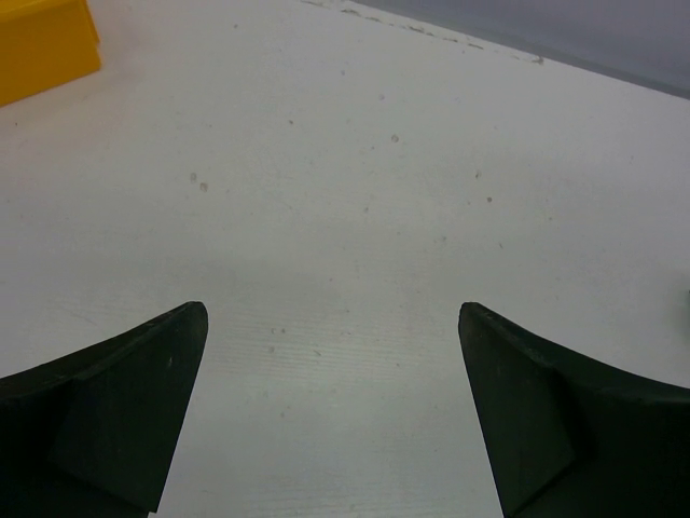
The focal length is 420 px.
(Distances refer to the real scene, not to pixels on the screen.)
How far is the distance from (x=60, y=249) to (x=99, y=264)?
1.07 inches

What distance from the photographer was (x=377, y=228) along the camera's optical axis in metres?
0.362

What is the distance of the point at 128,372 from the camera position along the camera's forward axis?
9.7 cm

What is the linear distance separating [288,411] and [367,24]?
38.5 cm

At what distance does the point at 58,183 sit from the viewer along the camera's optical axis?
0.300 metres

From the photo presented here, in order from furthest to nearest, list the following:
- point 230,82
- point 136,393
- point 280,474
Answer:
point 230,82 > point 280,474 > point 136,393

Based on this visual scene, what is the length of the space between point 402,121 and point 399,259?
0.469 feet

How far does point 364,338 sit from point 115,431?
246 millimetres

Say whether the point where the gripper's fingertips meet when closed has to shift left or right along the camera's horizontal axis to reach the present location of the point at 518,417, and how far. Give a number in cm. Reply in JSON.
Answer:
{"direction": "right", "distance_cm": 4.9}

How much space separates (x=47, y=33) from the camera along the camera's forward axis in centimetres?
28.6

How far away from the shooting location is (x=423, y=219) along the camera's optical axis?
0.379m

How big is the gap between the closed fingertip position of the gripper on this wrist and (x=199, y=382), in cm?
17.7

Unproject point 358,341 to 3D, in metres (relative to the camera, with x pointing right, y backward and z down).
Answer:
(0.005, -0.326, 0.061)

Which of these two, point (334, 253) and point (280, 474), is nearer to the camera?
point (280, 474)

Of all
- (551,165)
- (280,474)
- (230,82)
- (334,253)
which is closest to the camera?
(280,474)

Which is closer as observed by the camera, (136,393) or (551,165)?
(136,393)

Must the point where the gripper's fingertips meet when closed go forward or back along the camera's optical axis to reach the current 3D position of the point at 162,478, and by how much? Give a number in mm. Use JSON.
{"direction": "back", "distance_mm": 33}

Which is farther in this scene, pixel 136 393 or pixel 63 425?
pixel 136 393

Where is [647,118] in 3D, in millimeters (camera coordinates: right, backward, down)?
(373, -524, -182)

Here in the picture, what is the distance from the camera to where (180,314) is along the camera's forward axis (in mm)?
129

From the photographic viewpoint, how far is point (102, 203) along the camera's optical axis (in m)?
0.304

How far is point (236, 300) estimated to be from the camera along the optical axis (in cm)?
30.9

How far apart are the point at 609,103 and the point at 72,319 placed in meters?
0.602

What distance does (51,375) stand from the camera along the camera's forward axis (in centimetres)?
8.2

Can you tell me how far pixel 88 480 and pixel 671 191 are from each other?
613 millimetres

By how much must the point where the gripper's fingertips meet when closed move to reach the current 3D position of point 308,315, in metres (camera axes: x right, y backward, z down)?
(-0.025, -0.174, 0.016)

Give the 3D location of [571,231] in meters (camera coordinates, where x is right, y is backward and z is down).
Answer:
(0.226, -0.428, -0.032)
